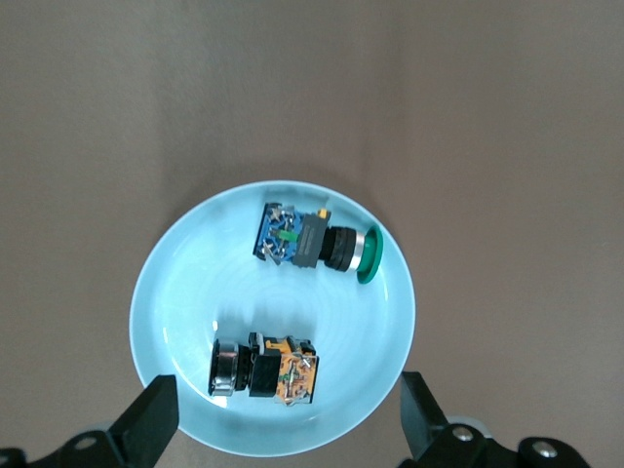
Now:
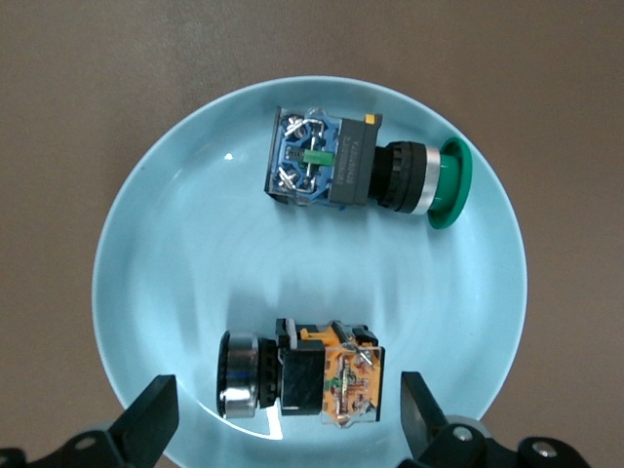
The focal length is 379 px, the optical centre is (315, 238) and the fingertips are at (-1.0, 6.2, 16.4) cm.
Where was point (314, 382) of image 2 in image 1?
[272, 376]
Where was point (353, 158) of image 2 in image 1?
[310, 238]
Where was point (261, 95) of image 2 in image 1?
[255, 189]
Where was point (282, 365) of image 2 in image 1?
[253, 364]
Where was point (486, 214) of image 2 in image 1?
[393, 275]
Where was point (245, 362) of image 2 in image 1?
[229, 360]
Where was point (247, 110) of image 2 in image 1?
[244, 197]
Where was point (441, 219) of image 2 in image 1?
[364, 277]
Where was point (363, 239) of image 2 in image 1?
[312, 284]
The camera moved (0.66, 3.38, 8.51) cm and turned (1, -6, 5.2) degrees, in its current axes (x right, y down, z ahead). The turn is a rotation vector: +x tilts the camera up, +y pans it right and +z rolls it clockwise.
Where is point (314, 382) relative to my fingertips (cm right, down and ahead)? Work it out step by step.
Match in image 1: (272, 376)
Lens distortion: small
With the camera's turn undone = (272, 376) rotated by (-1, 6, -5.2) degrees = (325, 384)
Parallax in x = 325 - 314 = 11 px
Pixels from centre = 325 - 315 = 10 px
Depth = (focal length * move right - pixels from centre * move ahead) / parallax = (379 * 0.66 - 10 * 8.51) / 11 = (250.14 - 85.1) / 11 = 165.04 / 11 = 15.0 cm
Right of the camera = (x - centre x) * depth / focal length = (314 - 315) * 15.0 / 379 = 0.0 cm
Down from the camera = (y - centre y) * depth / focal length = (382 - 238) * 15.0 / 379 = 5.7 cm
From the fingertips = (right, down, depth) - fingertips = (0.0, 5.7, 15.0) - (-1.0, 6.2, 16.4) = (1.0, -0.5, -1.4) cm
If I closed now, would that point be between the fingertips? yes
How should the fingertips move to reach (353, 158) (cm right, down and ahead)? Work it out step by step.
Match in image 1: (310, 238)
Lens distortion: small
With the camera's turn undone = (310, 238) rotated by (-1, 6, -5.2) degrees = (350, 243)
Parallax in y = 243 - 158 = 85 px
Pixels from centre = 243 - 238 = 5 px
Depth = (focal length * move down - pixels from centre * move ahead) / parallax = (379 * 3.38 - 5 * 8.51) / 85 = (1281.02 - 42.55) / 85 = 1238.47 / 85 = 14.6 cm
Right of the camera = (x - centre x) * depth / focal length = (353 - 315) * 14.6 / 379 = 1.5 cm
Down from the camera = (y - centre y) * depth / focal length = (158 - 238) * 14.6 / 379 = -3.1 cm
From the fingertips = (right, down, depth) - fingertips = (1.5, -3.1, 14.6) - (-1.0, 6.2, 16.4) = (2.5, -9.3, -1.8) cm
If I closed now, would that point be between the fingertips? no
